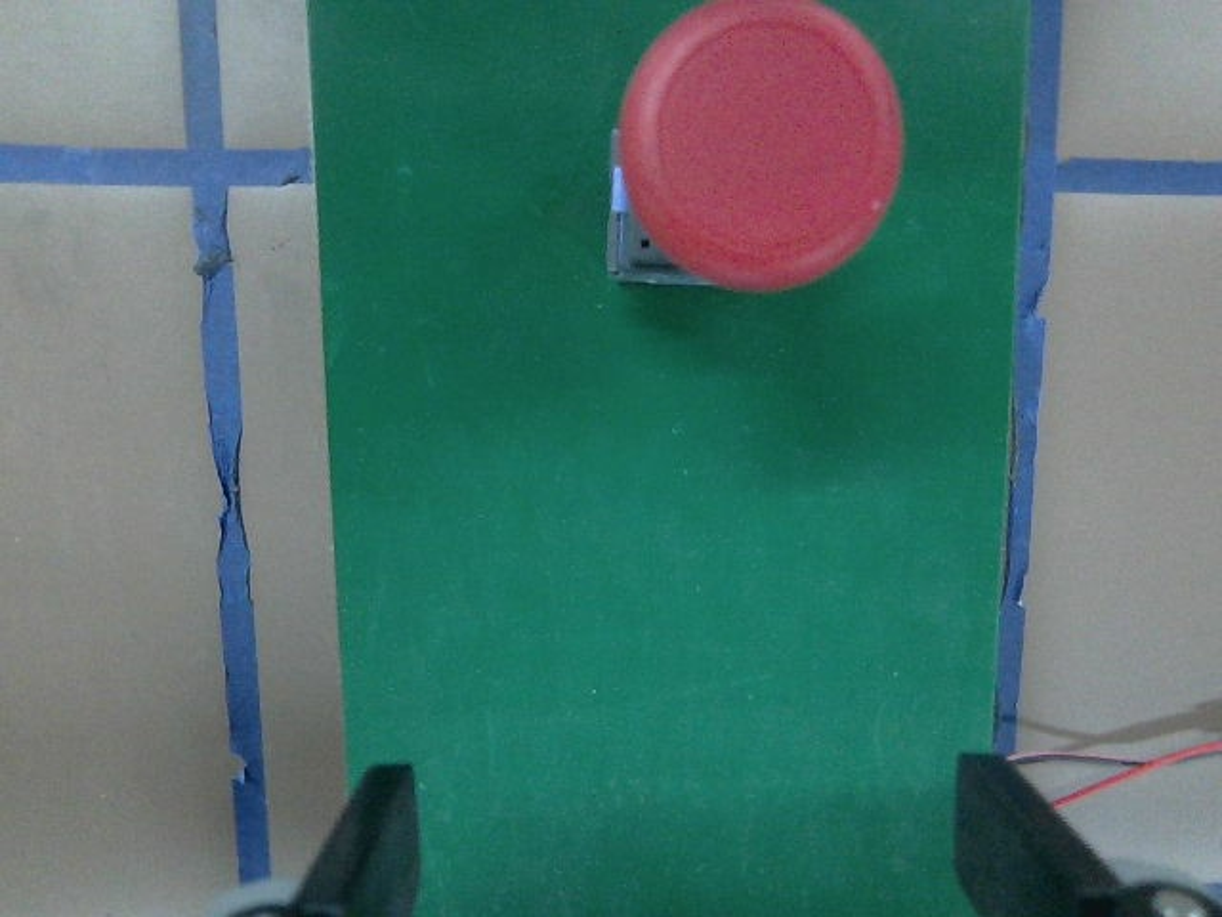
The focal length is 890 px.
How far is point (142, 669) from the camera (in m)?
0.268
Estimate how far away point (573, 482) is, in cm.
19.3
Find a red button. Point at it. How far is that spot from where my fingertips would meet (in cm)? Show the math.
Where the fingertips would meet: pixel (680, 778), depth ≈ 16.0 cm
Red button: pixel (762, 142), depth ≈ 13.1 cm
Forward = object depth − fingertip depth = 13.1 − 16.0 = -2.9 cm
Right of the fingertips ≈ 1.0 cm
Down from the fingertips ≈ -10.4 cm
Total distance = √(forward² + right² + down²) = √((-2.9)² + 1.0² + (-10.4)²) = 10.8 cm
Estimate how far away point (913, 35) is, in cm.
18.3
